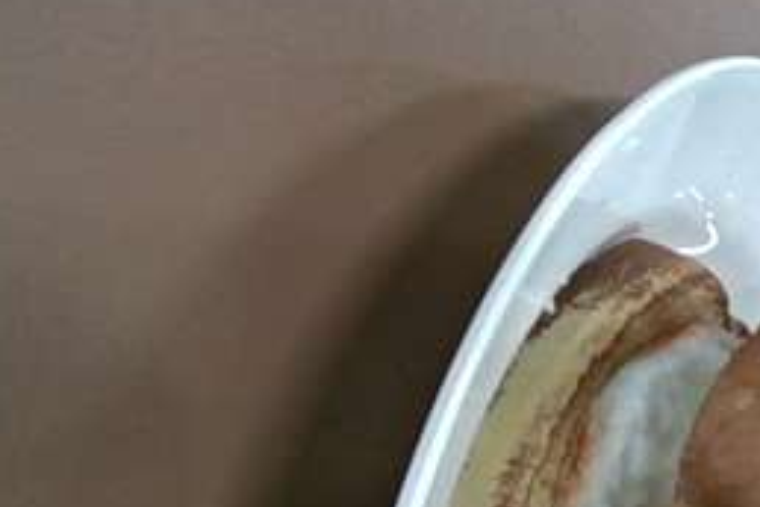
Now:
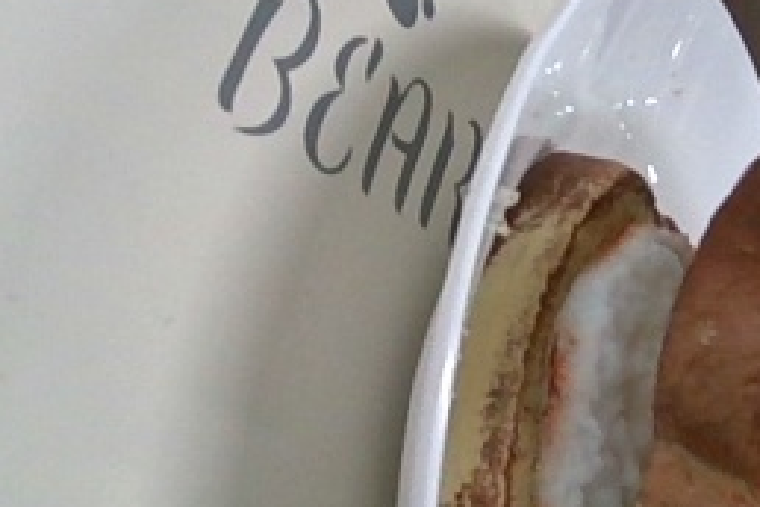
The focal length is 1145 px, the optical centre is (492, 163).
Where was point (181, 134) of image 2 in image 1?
out of view
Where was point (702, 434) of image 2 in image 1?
moved
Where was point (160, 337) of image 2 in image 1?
out of view
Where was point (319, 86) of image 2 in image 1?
out of view
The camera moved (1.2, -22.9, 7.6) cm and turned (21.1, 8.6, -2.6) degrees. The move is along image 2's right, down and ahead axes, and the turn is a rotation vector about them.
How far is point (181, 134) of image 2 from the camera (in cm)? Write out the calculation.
In image 1: out of view, so can't triangulate
Estimated depth: about 16.6 cm
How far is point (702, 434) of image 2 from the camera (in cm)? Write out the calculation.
In image 1: it moved, so can't triangulate
Estimated depth: about 16.1 cm
